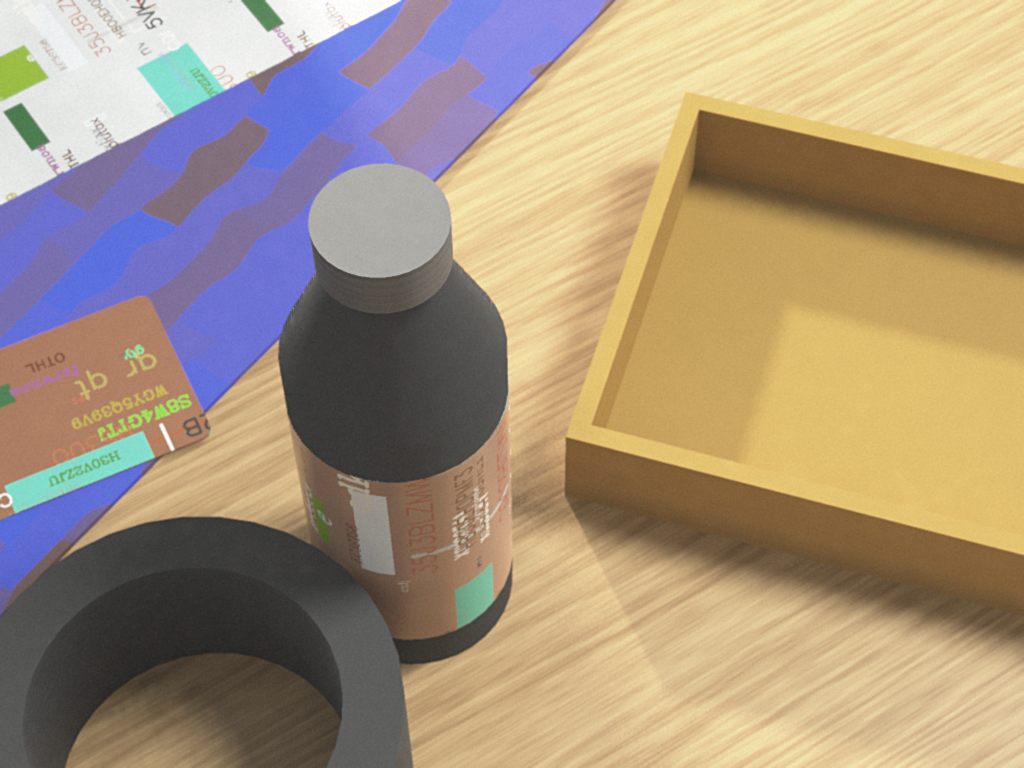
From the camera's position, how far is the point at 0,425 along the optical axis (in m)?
0.62

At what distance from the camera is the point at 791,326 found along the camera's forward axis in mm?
631

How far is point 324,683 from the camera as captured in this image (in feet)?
1.84

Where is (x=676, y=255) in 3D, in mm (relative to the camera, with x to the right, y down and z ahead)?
(49, -38, 645)

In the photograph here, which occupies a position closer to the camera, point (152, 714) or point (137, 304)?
point (152, 714)

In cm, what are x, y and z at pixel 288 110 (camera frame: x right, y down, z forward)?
(-6.9, -8.5, 67.9)

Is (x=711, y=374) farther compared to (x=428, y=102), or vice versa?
(x=428, y=102)

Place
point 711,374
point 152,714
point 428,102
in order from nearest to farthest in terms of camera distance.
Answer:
point 152,714 → point 711,374 → point 428,102

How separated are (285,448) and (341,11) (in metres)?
0.16

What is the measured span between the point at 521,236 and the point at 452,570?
0.483 feet

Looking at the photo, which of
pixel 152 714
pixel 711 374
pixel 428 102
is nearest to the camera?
pixel 152 714

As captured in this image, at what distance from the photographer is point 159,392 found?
0.62 meters

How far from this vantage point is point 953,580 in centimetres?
57.9

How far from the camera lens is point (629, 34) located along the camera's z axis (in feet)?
2.29

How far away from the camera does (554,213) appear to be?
658mm

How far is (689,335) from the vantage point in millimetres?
630

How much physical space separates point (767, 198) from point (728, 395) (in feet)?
0.24

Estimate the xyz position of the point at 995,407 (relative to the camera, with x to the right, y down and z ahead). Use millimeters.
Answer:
(136, 7, 615)

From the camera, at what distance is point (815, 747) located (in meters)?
0.56

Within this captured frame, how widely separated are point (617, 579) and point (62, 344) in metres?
0.18

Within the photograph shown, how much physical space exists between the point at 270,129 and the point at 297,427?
197 millimetres

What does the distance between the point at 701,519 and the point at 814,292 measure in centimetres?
8.6

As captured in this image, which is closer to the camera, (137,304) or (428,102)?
(137,304)
